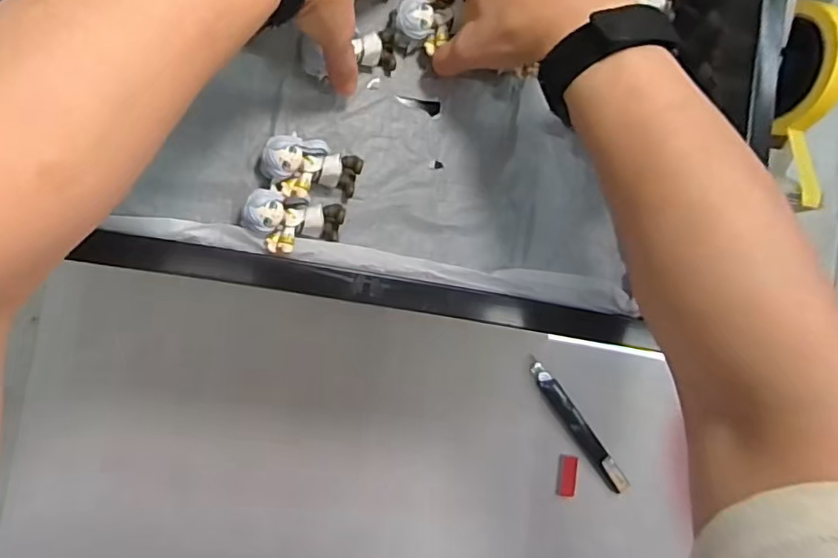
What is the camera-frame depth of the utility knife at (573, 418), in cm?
49.1
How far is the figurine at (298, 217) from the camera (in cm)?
36.1
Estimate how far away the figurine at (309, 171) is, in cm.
36.8
